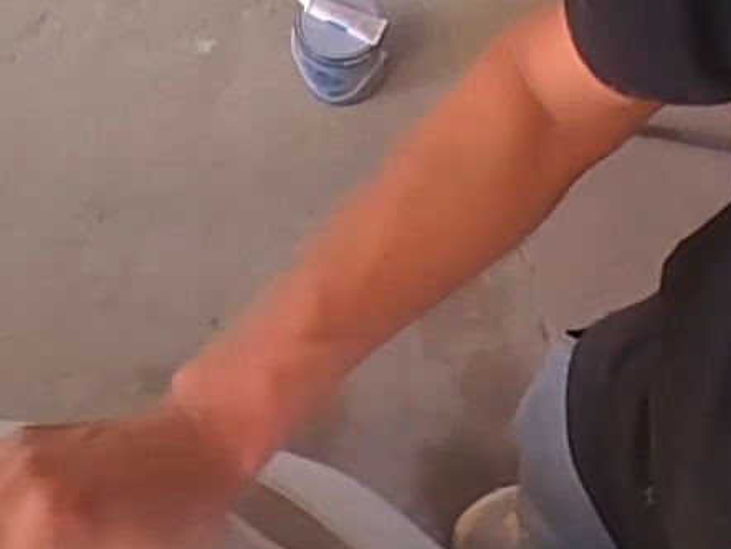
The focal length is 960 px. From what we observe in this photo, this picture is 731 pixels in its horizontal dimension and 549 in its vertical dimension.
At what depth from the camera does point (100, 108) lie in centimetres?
184.1

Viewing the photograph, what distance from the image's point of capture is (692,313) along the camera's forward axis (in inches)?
19.77

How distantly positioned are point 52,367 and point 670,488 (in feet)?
4.29

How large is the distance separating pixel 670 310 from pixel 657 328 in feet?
0.07

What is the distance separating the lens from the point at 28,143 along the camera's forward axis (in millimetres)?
1827

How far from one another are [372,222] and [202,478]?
14.3cm

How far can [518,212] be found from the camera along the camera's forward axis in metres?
0.49

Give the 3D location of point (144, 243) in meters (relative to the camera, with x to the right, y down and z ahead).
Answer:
(-0.381, -0.057, 1.683)

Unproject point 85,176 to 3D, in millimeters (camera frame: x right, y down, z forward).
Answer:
(-536, -192, 1854)

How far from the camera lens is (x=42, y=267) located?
163.0 centimetres

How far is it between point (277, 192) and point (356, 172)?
151 mm

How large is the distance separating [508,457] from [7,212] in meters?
1.02

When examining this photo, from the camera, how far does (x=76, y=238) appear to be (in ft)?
5.45

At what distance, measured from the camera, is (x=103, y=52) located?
1821mm

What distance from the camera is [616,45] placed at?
1.279 ft

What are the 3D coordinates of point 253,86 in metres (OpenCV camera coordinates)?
(-0.222, -0.376, 1.895)

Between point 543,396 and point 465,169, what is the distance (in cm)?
33.0

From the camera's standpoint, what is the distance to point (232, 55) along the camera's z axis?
1.85m
